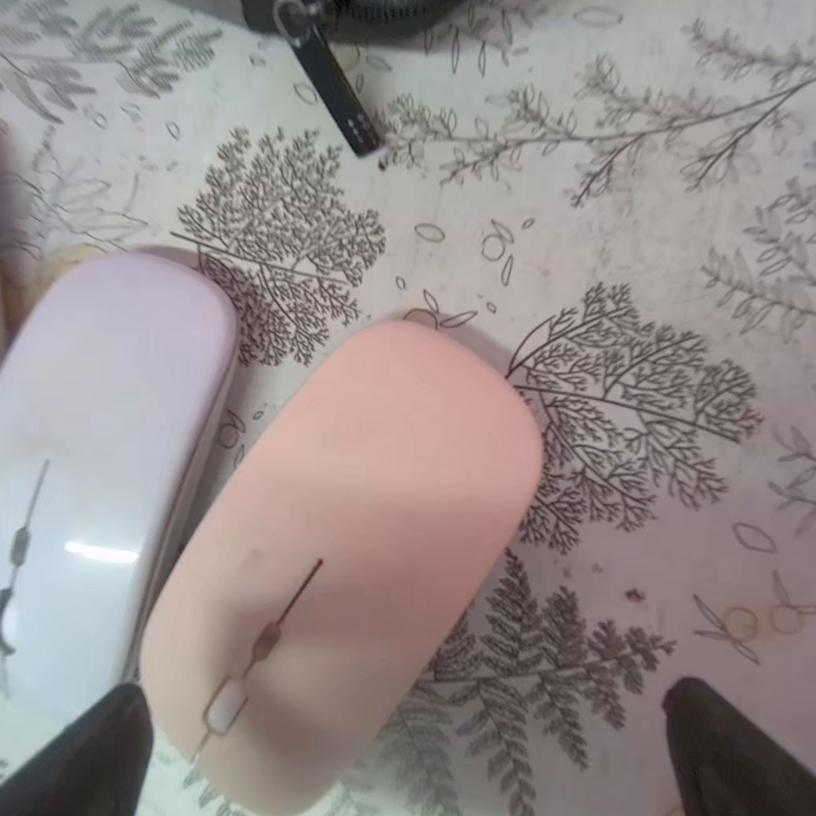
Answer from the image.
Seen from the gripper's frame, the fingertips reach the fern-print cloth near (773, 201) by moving 83 mm to the right, 76 mm up and 68 mm forward.
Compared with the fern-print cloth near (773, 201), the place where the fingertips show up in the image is lower.
